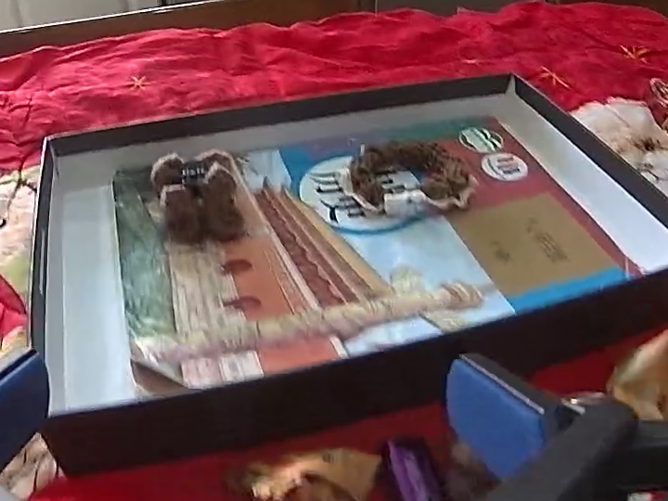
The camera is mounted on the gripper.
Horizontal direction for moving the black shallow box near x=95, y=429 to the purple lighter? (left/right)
right
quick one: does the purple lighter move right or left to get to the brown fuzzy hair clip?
left
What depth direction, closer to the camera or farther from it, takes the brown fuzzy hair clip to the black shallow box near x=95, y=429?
closer
